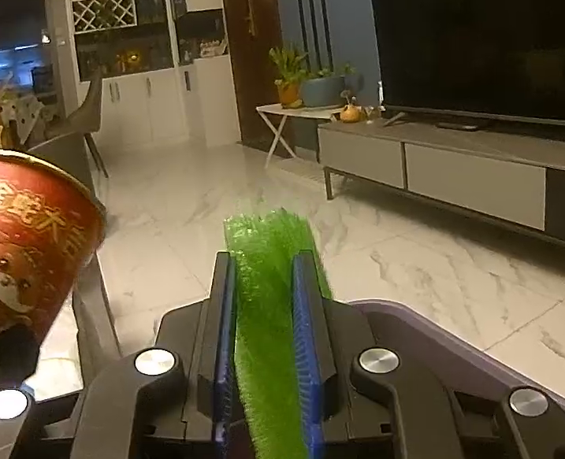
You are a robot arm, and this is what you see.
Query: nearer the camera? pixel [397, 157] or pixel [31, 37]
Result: Pretty sure it's pixel [397, 157].
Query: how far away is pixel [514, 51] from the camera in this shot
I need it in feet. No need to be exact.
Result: I'd say 5 ft.
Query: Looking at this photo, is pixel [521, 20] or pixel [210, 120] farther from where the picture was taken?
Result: That's pixel [210, 120].
